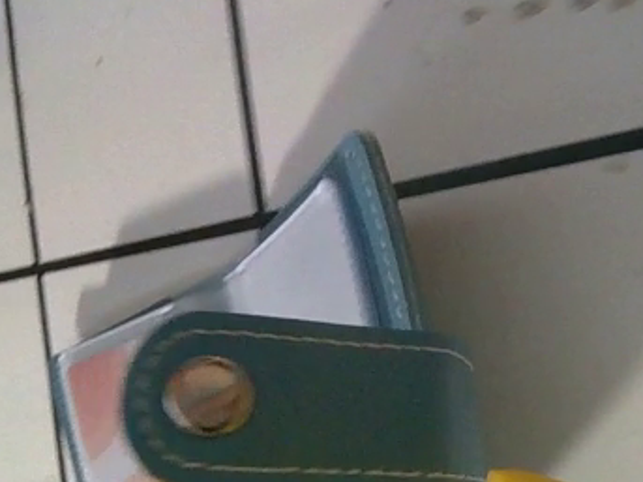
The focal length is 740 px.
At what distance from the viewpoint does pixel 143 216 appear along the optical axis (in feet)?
0.695

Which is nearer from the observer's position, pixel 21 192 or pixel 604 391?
pixel 604 391

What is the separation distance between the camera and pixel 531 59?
14.3 cm

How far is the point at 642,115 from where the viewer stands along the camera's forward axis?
0.429 feet

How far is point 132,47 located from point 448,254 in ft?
0.378

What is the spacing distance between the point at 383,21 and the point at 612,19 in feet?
0.162

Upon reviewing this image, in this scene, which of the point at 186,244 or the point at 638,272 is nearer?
the point at 638,272

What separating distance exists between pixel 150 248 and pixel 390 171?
0.268 feet

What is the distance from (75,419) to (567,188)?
15.2 centimetres

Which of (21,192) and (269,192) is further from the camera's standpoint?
(21,192)

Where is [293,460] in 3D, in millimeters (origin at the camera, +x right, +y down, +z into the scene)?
(-3, 25, 86)

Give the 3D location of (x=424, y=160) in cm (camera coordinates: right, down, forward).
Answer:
(2.2, -1.7, 15.7)

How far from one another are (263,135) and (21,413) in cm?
14.1

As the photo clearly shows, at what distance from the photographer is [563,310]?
0.461ft

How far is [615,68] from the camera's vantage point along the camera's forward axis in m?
0.133

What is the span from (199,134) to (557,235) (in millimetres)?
99

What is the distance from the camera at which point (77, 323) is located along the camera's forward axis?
23.3 centimetres

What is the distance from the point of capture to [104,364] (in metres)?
0.205

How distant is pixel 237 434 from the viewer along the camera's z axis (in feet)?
0.274

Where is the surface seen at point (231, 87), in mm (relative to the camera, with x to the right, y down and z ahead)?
(-23, -39, 190)

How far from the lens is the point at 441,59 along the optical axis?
0.506ft

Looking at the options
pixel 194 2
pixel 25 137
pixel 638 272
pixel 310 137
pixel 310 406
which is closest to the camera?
pixel 310 406

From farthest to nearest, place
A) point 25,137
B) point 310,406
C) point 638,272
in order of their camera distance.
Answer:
point 25,137
point 638,272
point 310,406
